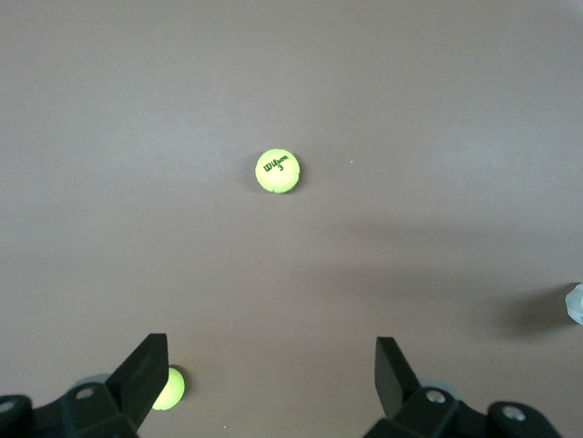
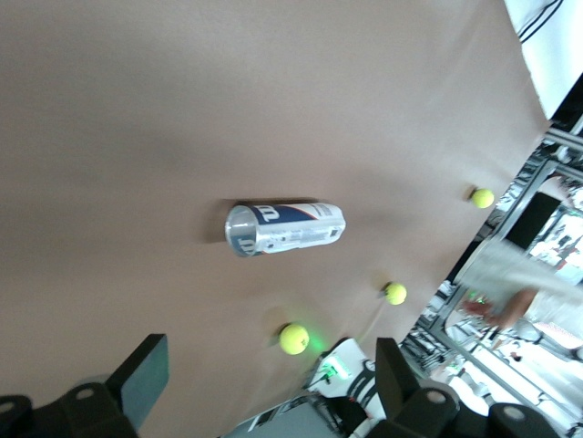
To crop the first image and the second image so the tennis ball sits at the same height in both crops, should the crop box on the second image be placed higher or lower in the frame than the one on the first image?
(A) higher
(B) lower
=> (B) lower
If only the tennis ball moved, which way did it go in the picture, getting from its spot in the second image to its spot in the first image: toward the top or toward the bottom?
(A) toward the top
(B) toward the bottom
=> (A) toward the top
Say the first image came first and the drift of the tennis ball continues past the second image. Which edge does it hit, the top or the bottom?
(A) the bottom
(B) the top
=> (A) the bottom
